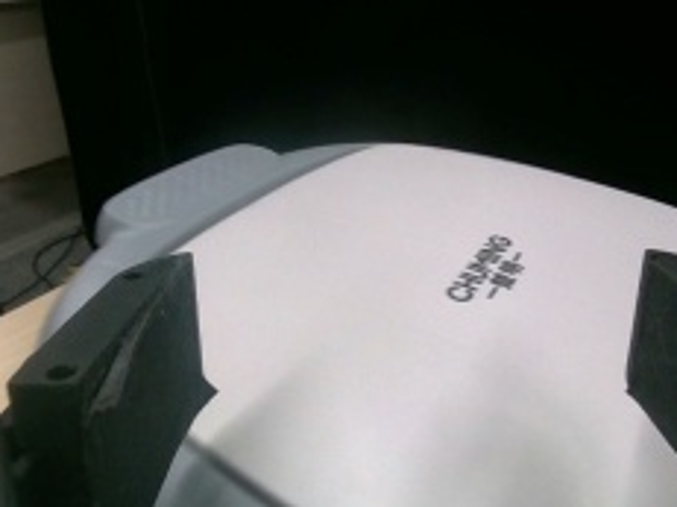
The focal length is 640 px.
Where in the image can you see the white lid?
[438,385]

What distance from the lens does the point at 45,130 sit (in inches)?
70.61

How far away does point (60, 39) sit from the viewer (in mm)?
1328

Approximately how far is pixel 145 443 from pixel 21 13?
5.937 feet

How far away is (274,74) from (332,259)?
1331 mm

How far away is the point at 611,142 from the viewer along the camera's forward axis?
1091 mm

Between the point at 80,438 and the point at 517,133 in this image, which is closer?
the point at 80,438

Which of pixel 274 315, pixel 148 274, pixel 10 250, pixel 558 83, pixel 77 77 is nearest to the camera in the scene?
pixel 148 274

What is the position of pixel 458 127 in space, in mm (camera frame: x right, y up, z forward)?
(239, 249, 1250)

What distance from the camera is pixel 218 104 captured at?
1545 mm

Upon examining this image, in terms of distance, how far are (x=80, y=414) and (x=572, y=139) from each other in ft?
3.855

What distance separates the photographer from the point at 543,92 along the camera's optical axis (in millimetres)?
1126

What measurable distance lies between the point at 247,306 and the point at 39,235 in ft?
6.324

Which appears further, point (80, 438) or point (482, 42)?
point (482, 42)

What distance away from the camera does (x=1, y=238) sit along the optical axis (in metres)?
1.845

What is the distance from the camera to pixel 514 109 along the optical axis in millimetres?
1170

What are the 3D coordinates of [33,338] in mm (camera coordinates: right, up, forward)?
(-245, -68, 515)

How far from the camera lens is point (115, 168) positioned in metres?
1.569
